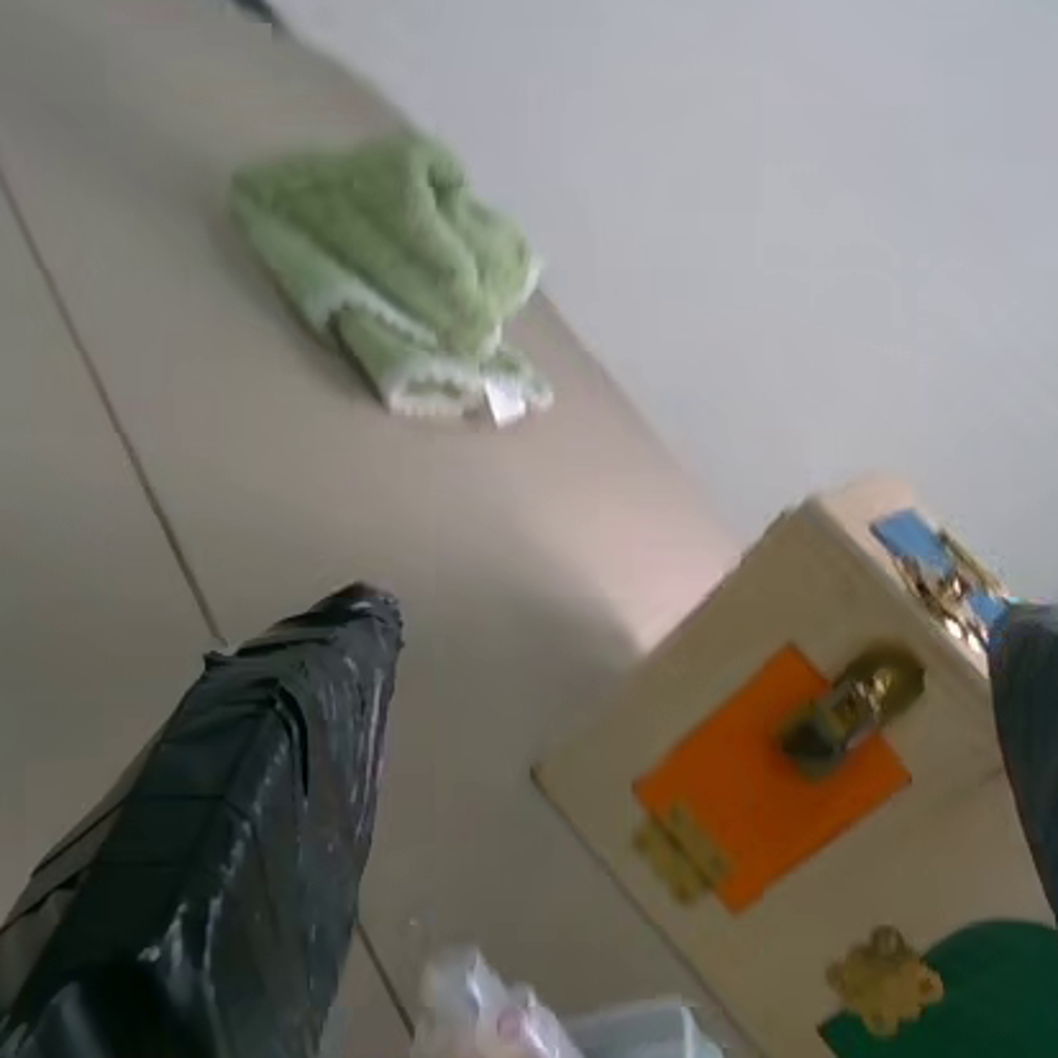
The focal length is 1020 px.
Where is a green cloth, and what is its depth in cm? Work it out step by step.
Location: (375, 236)
Edges: (303, 154), (530, 408)
Size in pixels = sqrt((530 - 303)^2 + (408 - 154)^2) = 341 px
Actual size ≈ 14.8 cm
Distance from the camera = focal length * actual size / size in pixels = 1020 * 14.8 / 341 = 44.3 cm
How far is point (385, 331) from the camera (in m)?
0.415
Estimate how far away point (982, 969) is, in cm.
27.2
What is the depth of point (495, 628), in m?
0.378
